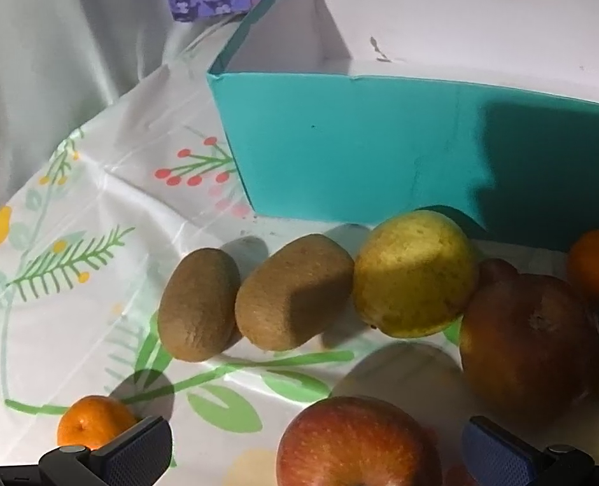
Prompt: Compared with the spot at pixel 452,435, is the spot at pixel 376,478 farther from the camera?
Response: No.

Prompt: Roughly how far is the spot at pixel 331,30 from the spot at pixel 542,182 in the actual scene? Use a full sentence.
Response: In the real scene, the spot at pixel 331,30 and the spot at pixel 542,182 are separated by 26.2 cm, point to point.

Prompt: Could you check if the spot at pixel 542,182 is closer to the camera than 40 cm?
Response: Yes.

Prompt: What's the camera's distance to the spot at pixel 67,418? Use a full sentence.
Response: From the viewpoint of this photo, the spot at pixel 67,418 is 20.9 cm away.

Prompt: Out of the spot at pixel 225,84 and the spot at pixel 484,319, which one is the farther away? Use a full sentence.
Response: Of the spot at pixel 225,84 and the spot at pixel 484,319, the one farther from the camera is the spot at pixel 225,84.

